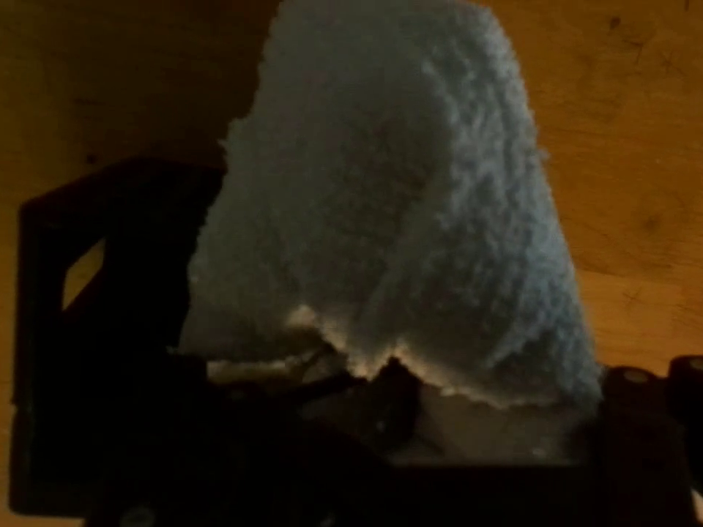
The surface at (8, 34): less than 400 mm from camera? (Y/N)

Y

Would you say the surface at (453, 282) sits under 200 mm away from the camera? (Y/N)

Y

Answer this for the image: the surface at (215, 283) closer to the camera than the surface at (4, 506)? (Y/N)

Y

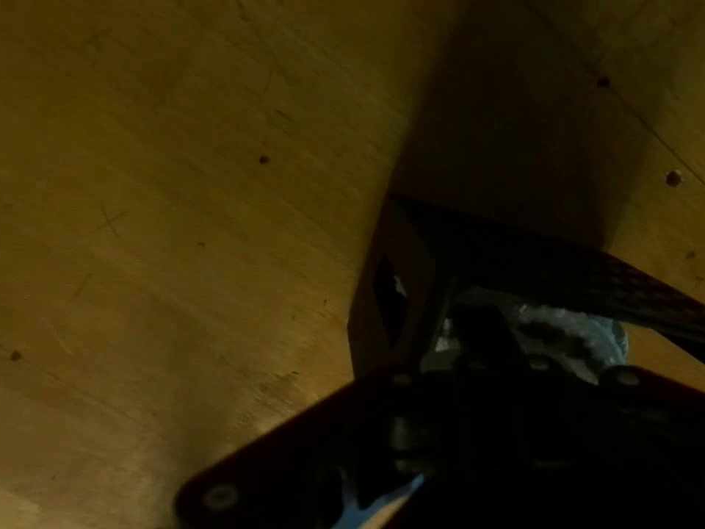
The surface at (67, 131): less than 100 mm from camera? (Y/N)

N

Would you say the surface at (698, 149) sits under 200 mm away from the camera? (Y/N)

N

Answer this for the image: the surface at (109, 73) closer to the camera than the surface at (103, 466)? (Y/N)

Y

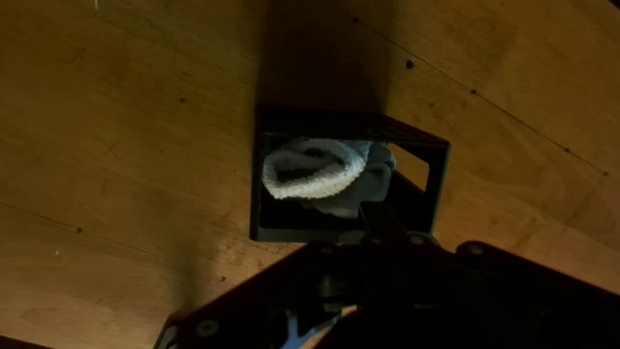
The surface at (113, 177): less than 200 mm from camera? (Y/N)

N

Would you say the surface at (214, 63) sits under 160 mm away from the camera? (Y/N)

N

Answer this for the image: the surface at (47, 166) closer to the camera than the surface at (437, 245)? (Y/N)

N

